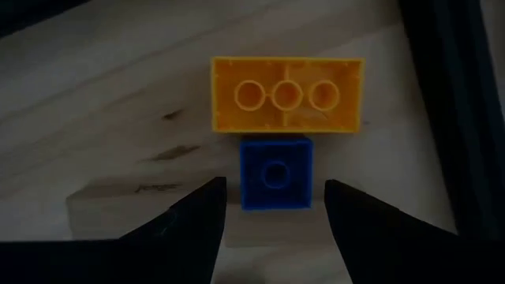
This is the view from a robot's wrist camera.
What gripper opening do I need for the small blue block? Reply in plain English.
Best guess: 3.3cm.

